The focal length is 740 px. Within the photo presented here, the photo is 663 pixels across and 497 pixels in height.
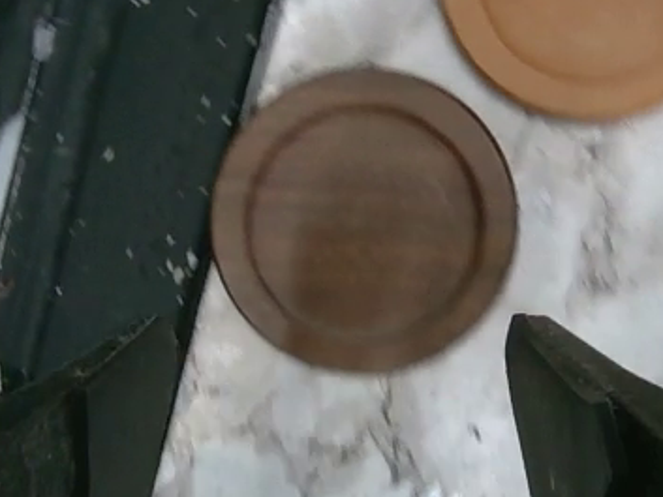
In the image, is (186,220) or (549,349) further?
(186,220)

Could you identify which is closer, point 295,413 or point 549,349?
point 549,349

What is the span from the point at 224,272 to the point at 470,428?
8.7cm

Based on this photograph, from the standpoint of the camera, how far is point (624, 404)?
0.304 ft

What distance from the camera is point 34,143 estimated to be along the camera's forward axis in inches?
8.99

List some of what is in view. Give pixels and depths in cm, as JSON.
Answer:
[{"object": "dark brown coaster", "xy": [363, 218], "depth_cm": 21.6}]

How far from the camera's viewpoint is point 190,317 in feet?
0.75

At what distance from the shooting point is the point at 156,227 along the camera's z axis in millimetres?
228

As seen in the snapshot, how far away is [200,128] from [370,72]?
0.178 ft

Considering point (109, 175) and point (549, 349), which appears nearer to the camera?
point (549, 349)

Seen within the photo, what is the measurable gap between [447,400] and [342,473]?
39mm

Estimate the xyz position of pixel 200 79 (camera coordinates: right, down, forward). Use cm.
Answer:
(-3.9, -5.1, 22.3)

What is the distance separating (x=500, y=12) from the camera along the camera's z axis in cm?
20.7

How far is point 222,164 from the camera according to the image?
0.22 metres

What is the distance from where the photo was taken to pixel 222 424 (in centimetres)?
23.0

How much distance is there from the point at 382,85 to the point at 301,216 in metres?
0.04

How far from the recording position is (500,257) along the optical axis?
8.33 inches

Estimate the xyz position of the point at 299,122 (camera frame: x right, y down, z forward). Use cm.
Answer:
(-0.9, -3.7, 21.5)
